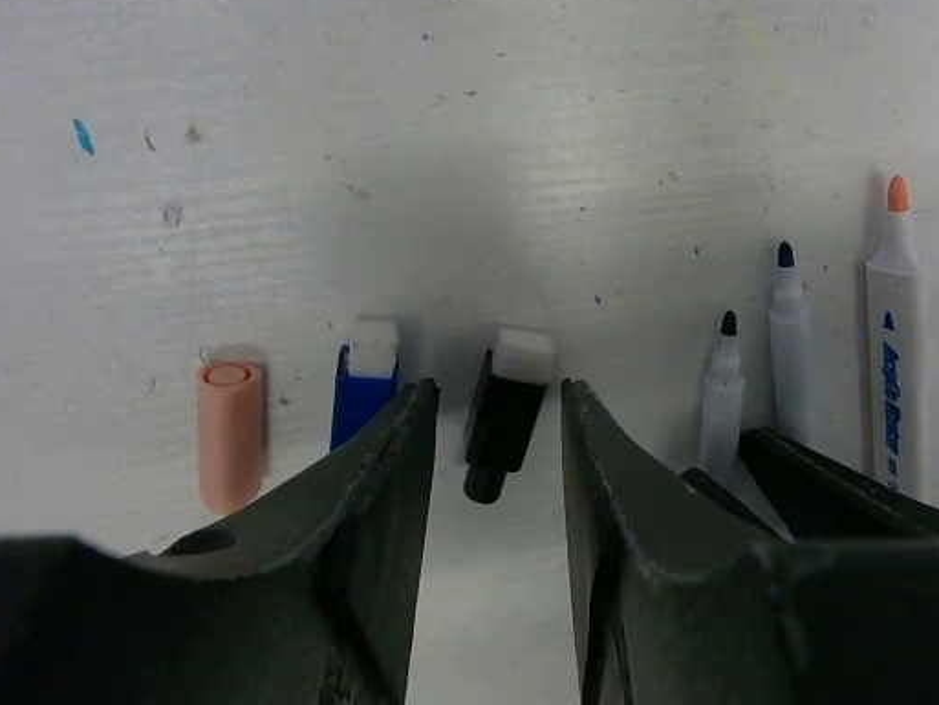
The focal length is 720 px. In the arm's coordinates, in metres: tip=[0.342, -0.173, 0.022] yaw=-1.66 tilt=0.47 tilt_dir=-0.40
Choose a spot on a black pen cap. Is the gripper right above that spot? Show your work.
Black pen cap: at (506, 409)
Where the gripper would land: (507, 387)
Error right in the picture: about -0.001 m
Error up in the picture: about -0.005 m
Picture right, in the arm's axes = (cos(yaw), sin(yaw)) = (cos(-1.66), sin(-1.66)) = (-0.089, -0.996)
Picture up, in the arm's axes = (-sin(yaw), cos(yaw)) = (0.996, -0.089)
Move = error right * picture right + error up * picture up = -0.001 * (-0.089, -0.996) + (-0.005) * (0.996, -0.089) = (-0.005, 0.001) m
Goal = tip + move = (0.342, -0.173) + (-0.005, 0.001) = (0.337, -0.172) m
Length of the move = sqrt((-0.005)^2 + 0.001^2) = 0.005 m
Lined up (within 0.02 m)? 0.005 < 0.02, so yes
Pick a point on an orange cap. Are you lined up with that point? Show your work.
Orange cap: at (229, 431)
Where the gripper would land: (507, 387)
Error right in the picture: about -0.056 m
Error up in the picture: about -0.005 m
Picture right, in the arm's axes = (cos(yaw), sin(yaw)) = (cos(-1.66), sin(-1.66)) = (-0.089, -0.996)
Picture up, in the arm's axes = (-sin(yaw), cos(yaw)) = (0.996, -0.089)
Move = error right * picture right + error up * picture up = -0.056 * (-0.089, -0.996) + (-0.005) * (0.996, -0.089) = (0.000, 0.056) m
Goal = tip + move = (0.342, -0.173) + (0.000, 0.056) = (0.342, -0.117) m
Length of the move = sqrt(0.000^2 + 0.056^2) = 0.056 m
Lined up (within 0.02 m)? 0.056 >= 0.02, so no
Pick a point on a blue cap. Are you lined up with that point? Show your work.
Blue cap: at (363, 385)
Where the gripper would land: (507, 387)
Error right in the picture: about -0.029 m
Error up in the picture: about 0.005 m
Picture right, in the arm's axes = (cos(yaw), sin(yaw)) = (cos(-1.66), sin(-1.66)) = (-0.089, -0.996)
Picture up, in the arm's axes = (-sin(yaw), cos(yaw)) = (0.996, -0.089)
Move = error right * picture right + error up * picture up = -0.029 * (-0.089, -0.996) + 0.005 * (0.996, -0.089) = (0.008, 0.028) m
Goal = tip + move = (0.342, -0.173) + (0.008, 0.028) = (0.350, -0.145) m
Length of the move = sqrt(0.008^2 + 0.028^2) = 0.029 m
Lined up (within 0.02 m)? 0.029 >= 0.02, so no
